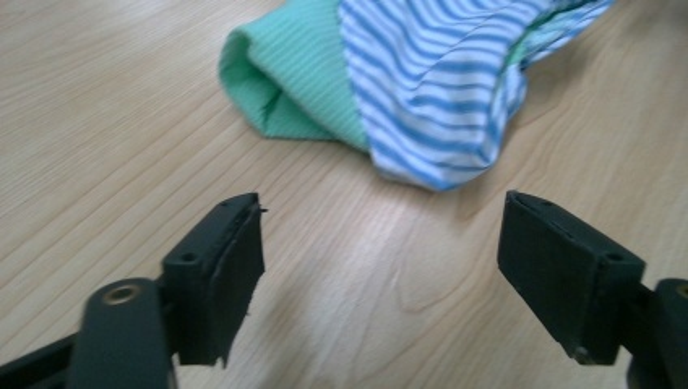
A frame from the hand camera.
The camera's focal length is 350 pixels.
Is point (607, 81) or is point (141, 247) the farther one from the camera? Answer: Point (607, 81)
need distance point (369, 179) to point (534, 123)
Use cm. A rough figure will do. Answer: 8 cm
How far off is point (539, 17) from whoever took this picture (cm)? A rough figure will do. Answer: 16 cm
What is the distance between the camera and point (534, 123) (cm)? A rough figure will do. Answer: 16 cm
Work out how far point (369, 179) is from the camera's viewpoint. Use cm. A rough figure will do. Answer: 15 cm
